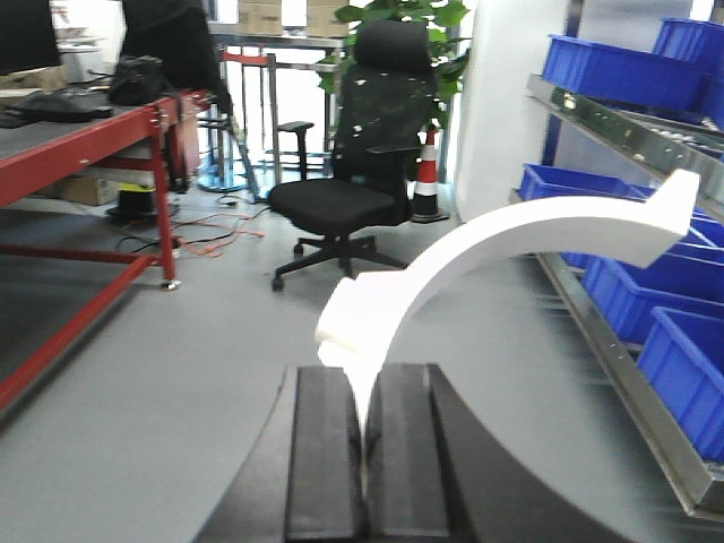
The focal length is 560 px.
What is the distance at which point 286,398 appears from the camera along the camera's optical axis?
0.11 m

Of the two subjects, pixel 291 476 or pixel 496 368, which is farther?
pixel 496 368

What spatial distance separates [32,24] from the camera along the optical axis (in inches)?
68.30

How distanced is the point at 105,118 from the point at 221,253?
98.2cm

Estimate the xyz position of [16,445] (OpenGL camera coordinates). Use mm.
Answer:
(-933, -524, -1540)

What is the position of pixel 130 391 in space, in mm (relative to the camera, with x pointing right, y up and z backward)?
(-712, -434, -1760)

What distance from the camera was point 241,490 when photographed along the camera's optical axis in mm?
78

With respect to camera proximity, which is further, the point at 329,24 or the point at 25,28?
the point at 329,24

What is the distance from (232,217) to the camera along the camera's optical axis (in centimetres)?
315.6

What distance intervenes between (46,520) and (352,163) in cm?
174.5

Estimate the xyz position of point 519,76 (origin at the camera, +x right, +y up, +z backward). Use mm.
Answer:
(773, 853, -2721)

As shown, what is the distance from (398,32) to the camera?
2.34 meters

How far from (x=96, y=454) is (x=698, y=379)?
4.798ft

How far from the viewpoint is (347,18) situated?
3000 millimetres

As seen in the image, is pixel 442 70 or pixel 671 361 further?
pixel 442 70

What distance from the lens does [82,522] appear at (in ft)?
4.36

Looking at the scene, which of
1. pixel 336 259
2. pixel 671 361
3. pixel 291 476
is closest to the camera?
pixel 291 476

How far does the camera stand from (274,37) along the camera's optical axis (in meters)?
3.18

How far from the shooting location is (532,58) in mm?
2683

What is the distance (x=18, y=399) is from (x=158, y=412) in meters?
0.43

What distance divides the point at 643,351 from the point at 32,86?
2191 millimetres

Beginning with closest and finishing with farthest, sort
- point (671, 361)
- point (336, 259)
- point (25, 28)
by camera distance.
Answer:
point (671, 361) < point (25, 28) < point (336, 259)

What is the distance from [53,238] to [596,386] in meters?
2.54
